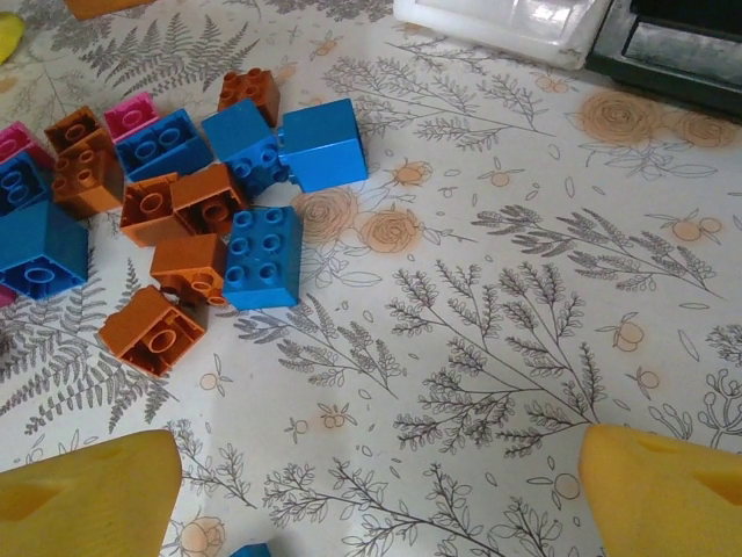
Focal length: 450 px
Ranking the objects by how close they appear to the image's bottom edge, closest first, does the pink brick at x=130, y=116 rank above the blue brick at x=263, y=255? Answer: no
Relative to the gripper in the camera image, which side does the blue brick at x=263, y=255 occupy, right or left? Answer: left
